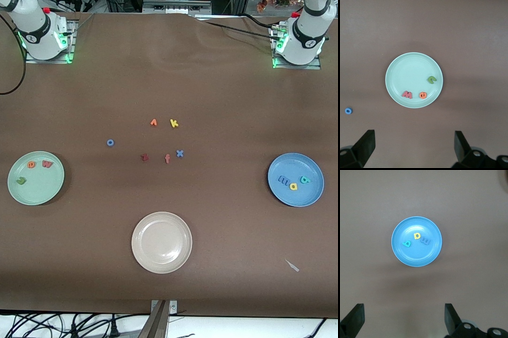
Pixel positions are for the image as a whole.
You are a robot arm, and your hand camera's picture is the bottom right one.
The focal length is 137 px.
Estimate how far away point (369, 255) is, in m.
0.566
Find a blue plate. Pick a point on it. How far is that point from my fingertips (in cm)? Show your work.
Where the fingertips would meet: pixel (405, 306), depth ≈ 16.4 cm
Blue plate: pixel (416, 257), depth ≈ 56.0 cm
Ahead = object depth - fingertip depth = 56.0 - 16.4 = 39.6 cm
Right of the fingertips ≈ 2.1 cm
Down from the fingertips ≈ -5.2 cm
Straight-line distance = √(ahead² + right² + down²) = √(39.6² + 2.1² + (-5.2)²) = 40.0 cm
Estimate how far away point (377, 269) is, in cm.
57.6
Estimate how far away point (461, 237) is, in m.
0.556
